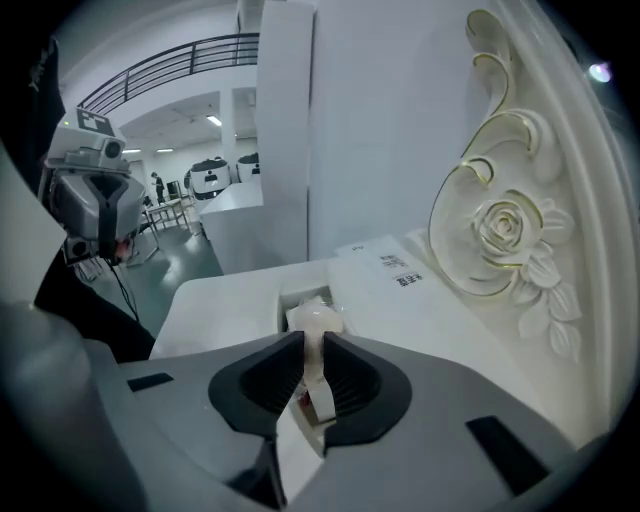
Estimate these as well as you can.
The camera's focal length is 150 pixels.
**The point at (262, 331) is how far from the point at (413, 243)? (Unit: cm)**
25.7 cm

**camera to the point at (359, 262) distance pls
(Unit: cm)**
18.9 cm

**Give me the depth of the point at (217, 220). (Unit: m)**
0.731 m

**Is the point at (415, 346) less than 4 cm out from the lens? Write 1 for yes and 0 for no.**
0

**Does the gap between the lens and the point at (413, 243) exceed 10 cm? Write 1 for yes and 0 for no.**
1

